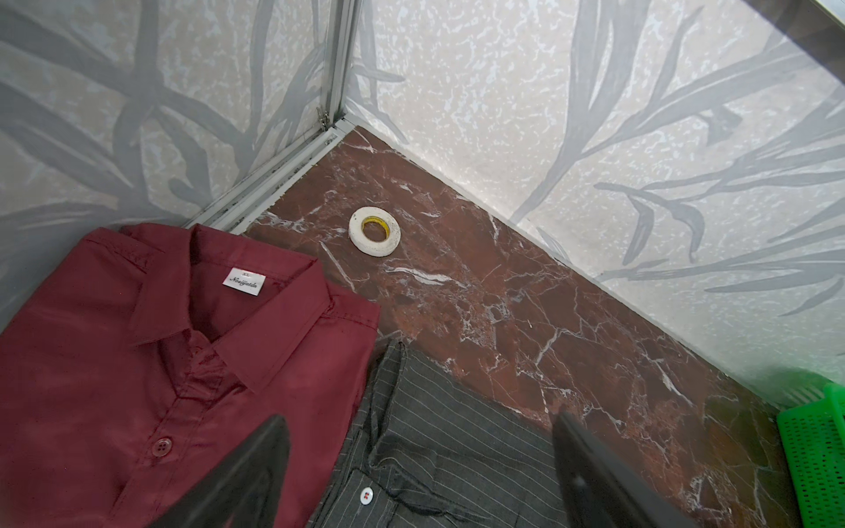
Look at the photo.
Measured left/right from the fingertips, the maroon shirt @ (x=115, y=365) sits 24 cm to the left.
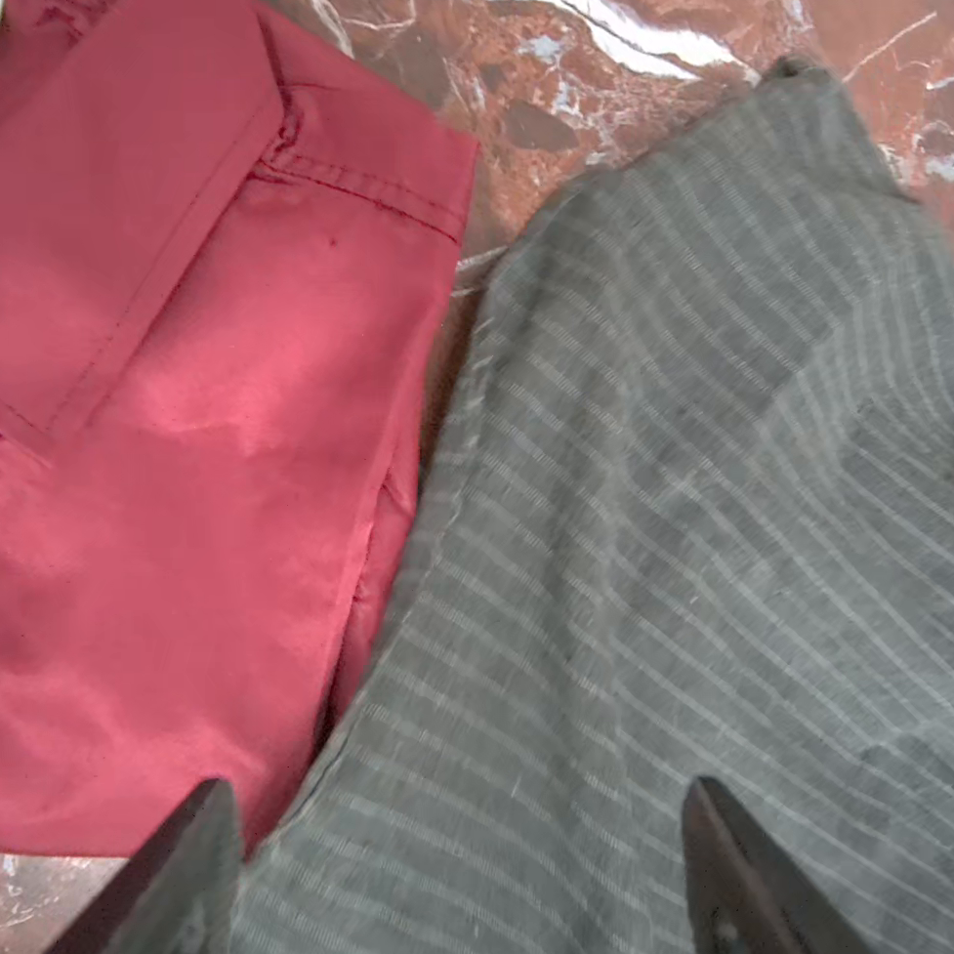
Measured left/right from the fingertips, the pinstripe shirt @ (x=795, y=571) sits 14 cm to the right.
